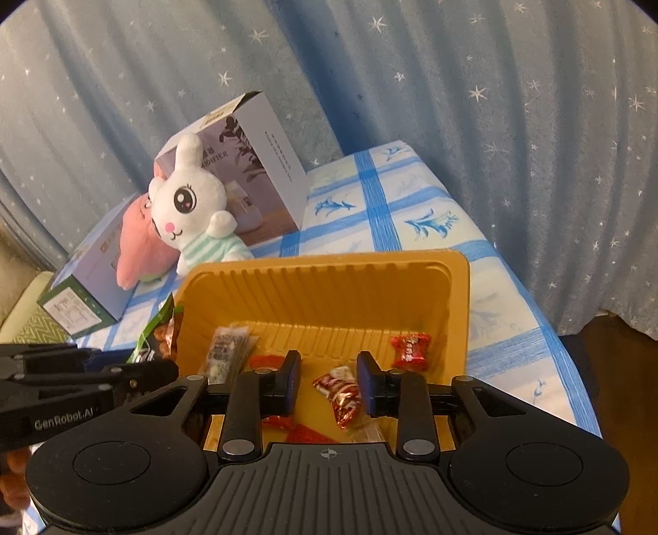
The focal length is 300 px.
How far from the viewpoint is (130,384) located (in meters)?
0.146

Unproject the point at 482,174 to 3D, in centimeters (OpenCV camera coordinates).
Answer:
(28.8, -20.7, 49.8)

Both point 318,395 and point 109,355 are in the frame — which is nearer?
point 109,355

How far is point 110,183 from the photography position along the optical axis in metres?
0.650

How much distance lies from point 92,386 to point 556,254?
81.5 centimetres

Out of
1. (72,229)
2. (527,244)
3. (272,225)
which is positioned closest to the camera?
(272,225)

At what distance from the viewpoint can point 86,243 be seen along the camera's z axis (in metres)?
0.471

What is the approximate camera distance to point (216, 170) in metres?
0.342

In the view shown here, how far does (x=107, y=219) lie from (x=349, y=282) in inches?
23.40

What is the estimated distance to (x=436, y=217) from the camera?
322 mm

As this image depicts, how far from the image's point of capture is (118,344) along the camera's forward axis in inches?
16.16

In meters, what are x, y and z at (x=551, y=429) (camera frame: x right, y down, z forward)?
(0.053, 0.035, 0.053)

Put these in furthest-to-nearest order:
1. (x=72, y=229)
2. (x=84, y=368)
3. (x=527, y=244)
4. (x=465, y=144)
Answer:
(x=72, y=229) > (x=527, y=244) > (x=465, y=144) > (x=84, y=368)

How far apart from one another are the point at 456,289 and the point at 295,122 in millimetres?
446

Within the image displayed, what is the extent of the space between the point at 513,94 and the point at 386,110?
0.226 m

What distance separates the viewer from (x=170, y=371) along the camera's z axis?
17.7cm

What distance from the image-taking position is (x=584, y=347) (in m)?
0.753

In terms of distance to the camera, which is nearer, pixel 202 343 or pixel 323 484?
pixel 323 484

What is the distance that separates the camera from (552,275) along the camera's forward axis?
63.5 cm

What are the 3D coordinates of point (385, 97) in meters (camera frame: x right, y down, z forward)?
(0.101, -0.325, 0.458)

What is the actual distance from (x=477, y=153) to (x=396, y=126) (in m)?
0.154

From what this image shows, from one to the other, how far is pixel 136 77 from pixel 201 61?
22.3cm
